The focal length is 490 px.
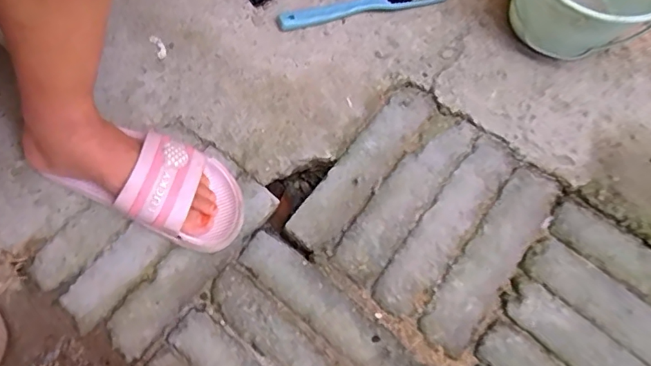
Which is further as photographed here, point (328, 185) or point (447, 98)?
point (447, 98)

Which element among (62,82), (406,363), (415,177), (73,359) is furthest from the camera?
(415,177)

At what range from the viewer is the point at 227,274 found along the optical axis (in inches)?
20.00

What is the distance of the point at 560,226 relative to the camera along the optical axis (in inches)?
23.73

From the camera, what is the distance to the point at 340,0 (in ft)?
2.112

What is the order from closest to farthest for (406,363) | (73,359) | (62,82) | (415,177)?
(62,82) → (73,359) → (406,363) → (415,177)

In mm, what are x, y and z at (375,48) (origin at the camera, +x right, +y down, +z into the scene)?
(59, -172, 637)

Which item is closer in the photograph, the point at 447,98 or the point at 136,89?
the point at 136,89

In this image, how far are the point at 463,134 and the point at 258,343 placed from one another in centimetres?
33.3

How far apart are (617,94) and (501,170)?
0.192m

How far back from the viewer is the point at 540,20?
0.609 metres

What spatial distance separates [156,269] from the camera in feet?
1.623

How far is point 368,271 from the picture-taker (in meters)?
0.543

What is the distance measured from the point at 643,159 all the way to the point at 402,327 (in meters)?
0.344

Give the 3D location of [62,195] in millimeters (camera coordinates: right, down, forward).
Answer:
(-286, 15, 496)

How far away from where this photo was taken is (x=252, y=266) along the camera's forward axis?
0.517m

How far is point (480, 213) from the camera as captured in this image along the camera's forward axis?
1.930ft

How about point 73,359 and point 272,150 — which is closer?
point 73,359

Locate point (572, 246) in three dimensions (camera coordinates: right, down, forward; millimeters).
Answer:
(255, 64, 596)

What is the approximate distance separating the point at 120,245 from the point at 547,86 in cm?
53.5

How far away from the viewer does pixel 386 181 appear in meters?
0.584

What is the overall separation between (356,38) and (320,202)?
0.227 m

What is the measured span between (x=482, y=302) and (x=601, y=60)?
35.3cm
